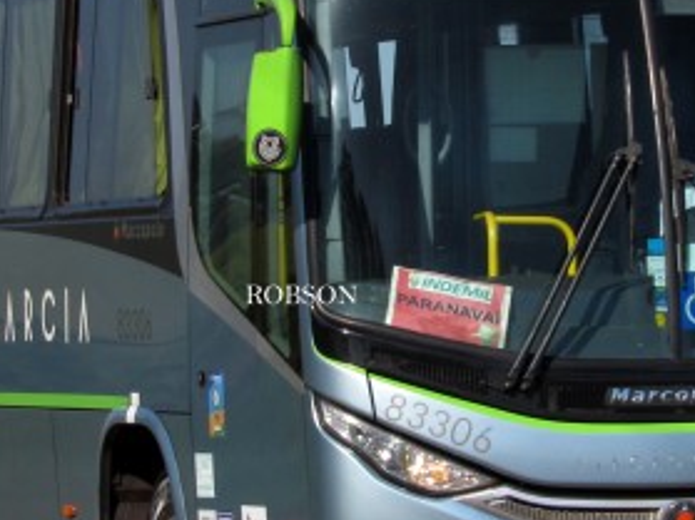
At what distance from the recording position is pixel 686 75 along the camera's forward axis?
41.8ft

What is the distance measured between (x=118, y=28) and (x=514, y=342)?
3048 mm

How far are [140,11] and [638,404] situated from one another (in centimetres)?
321

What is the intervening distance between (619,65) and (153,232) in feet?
7.51

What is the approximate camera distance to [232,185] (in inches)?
517

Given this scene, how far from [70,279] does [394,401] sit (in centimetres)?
287

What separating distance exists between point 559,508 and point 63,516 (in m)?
3.29

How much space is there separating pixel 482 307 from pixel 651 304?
642mm

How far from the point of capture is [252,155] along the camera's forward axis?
484 inches

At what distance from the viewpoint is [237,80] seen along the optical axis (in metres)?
13.2

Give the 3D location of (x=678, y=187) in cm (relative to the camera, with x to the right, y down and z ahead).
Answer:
(124, -27, 1251)

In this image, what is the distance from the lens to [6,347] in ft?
50.6

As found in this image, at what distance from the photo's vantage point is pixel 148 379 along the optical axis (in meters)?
14.0

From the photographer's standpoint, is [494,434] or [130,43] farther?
[130,43]

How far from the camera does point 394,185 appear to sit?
12.5m

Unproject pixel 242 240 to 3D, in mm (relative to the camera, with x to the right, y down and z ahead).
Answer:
(-408, -78, 13027)

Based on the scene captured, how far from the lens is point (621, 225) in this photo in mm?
12472

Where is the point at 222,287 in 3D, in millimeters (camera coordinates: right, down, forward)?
(-492, 108, 13199)

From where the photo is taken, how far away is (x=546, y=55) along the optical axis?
41.6ft
